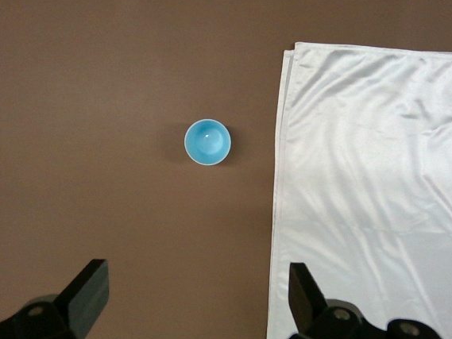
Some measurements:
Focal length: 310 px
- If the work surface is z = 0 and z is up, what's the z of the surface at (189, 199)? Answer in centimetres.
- 0.0 centimetres
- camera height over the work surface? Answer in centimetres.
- 59.3 centimetres
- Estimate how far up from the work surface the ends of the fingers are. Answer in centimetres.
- 43.5 centimetres
